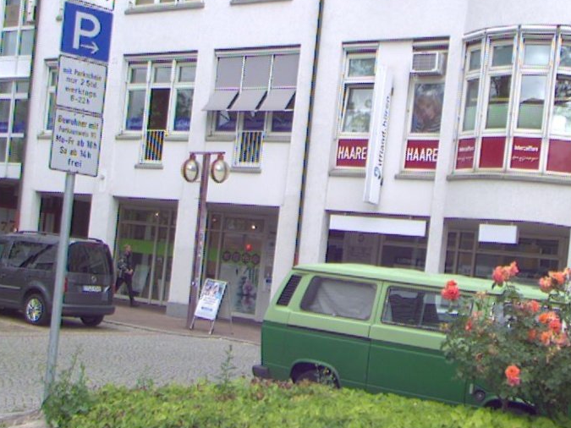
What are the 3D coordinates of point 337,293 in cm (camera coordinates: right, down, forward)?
(65, 94, 1014)

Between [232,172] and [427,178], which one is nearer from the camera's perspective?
[427,178]

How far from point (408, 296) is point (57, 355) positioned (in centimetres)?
582

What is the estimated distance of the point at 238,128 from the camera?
22007 mm

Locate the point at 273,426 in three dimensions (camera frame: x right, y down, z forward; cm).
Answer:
(-8, 150, 600)

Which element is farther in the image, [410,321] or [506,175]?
[506,175]

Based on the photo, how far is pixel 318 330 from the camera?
10.00 meters

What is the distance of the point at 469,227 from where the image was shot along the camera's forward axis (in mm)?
19899

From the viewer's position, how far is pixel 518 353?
6418 mm

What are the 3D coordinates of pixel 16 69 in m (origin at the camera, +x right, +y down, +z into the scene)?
(-8.80, -4.49, 28.55)

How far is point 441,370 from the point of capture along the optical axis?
29.8 ft

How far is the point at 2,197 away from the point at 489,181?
20.9m

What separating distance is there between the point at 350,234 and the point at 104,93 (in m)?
15.7

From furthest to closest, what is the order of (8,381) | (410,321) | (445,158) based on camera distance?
(445,158)
(410,321)
(8,381)

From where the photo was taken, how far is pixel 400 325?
9.47m

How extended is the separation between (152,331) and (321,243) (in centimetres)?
451

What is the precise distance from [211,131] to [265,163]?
204cm

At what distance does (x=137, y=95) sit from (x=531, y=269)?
1243cm

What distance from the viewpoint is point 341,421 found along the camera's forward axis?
606cm

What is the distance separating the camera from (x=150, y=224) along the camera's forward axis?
87.6ft

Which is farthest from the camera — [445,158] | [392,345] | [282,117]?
[282,117]

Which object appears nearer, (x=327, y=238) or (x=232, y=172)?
(x=327, y=238)

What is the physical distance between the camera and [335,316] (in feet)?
32.5
